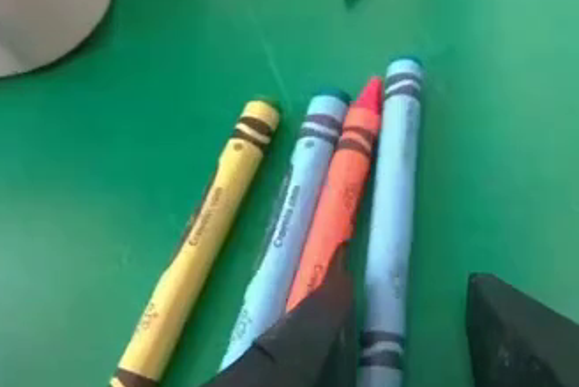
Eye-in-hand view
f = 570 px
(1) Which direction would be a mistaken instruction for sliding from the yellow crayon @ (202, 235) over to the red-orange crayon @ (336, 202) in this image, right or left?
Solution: left
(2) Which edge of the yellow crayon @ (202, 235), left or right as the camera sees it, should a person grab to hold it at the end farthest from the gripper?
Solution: left
